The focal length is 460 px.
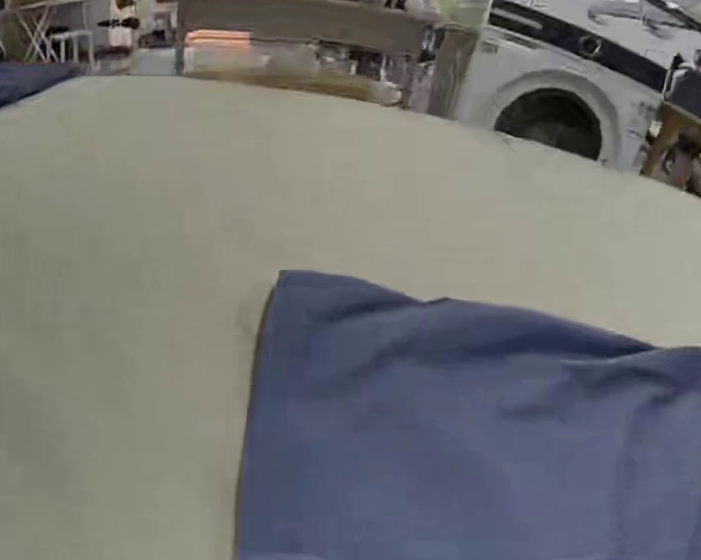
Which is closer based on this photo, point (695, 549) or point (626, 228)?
point (695, 549)

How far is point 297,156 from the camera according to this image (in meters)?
0.47

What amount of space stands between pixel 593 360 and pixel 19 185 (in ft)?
1.50

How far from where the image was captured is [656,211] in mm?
640

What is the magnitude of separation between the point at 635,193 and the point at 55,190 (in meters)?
0.81

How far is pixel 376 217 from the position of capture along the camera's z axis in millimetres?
374

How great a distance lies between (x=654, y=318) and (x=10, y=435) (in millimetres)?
447

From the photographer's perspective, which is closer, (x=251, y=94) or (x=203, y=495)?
(x=203, y=495)

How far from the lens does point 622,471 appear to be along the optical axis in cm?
18.7

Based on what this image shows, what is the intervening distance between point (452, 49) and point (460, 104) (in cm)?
18.5

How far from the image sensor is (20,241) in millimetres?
270

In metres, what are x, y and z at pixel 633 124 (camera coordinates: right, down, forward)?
(0.836, -0.522, 1.213)

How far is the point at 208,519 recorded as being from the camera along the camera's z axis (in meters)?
0.15

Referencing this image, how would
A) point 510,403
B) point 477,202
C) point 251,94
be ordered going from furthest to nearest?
point 251,94 > point 477,202 > point 510,403

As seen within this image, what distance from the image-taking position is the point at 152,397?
18.9 centimetres

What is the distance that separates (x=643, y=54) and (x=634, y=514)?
56.20 inches

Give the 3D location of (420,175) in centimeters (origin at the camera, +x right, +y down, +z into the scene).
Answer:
(7.2, -11.3, 48.5)

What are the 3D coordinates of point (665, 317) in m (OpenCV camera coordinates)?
(0.277, 0.020, 0.348)

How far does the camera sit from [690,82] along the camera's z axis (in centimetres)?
156.8

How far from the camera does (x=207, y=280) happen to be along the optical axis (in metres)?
0.27

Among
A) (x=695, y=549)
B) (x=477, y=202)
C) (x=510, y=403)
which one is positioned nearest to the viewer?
(x=695, y=549)

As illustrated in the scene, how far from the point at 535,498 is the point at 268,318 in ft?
0.50

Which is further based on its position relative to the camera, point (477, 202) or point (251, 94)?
point (251, 94)
